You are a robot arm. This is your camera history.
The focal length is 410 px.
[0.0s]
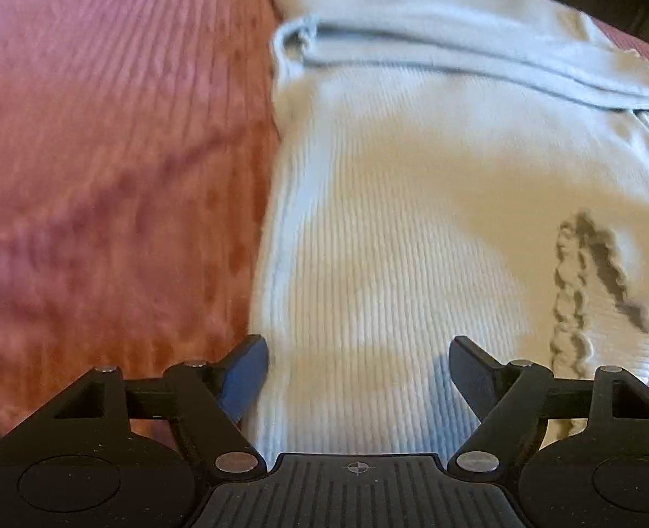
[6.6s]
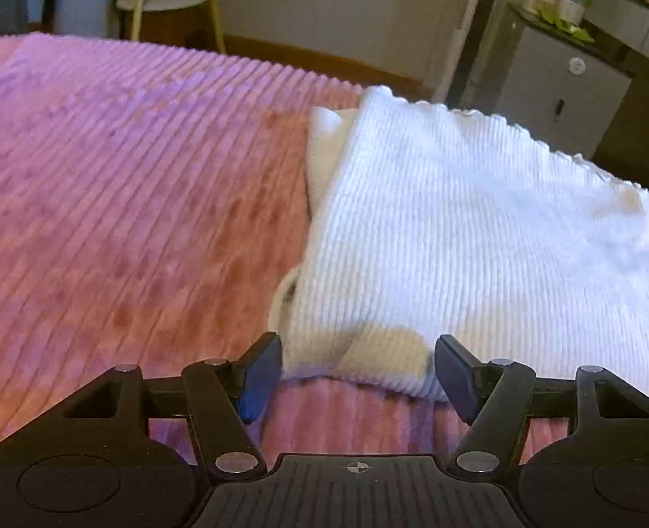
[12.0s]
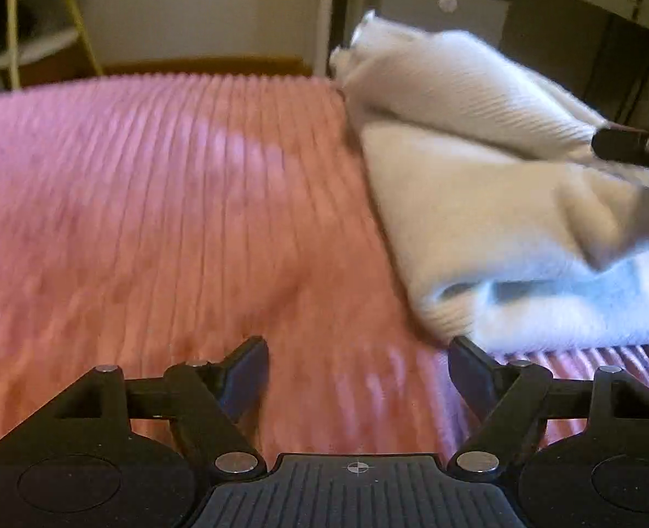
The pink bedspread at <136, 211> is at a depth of 20.9 centimeters.
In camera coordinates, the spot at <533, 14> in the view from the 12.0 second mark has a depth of 128.3 centimeters.
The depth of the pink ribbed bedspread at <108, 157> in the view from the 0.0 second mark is 20.0 centimeters.
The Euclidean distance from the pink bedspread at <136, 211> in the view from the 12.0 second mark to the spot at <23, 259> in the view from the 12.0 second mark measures 7.3 centimeters.
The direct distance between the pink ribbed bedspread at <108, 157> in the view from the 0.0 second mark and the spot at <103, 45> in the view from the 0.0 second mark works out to 13.2 centimeters.
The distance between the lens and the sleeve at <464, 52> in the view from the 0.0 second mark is 26.5 centimeters.
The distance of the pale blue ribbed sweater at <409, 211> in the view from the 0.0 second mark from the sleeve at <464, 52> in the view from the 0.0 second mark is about 16.0 centimeters.
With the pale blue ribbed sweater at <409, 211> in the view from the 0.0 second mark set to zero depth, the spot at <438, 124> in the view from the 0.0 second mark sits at 3.6 centimeters.
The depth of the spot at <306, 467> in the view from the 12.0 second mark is 6.3 centimeters.
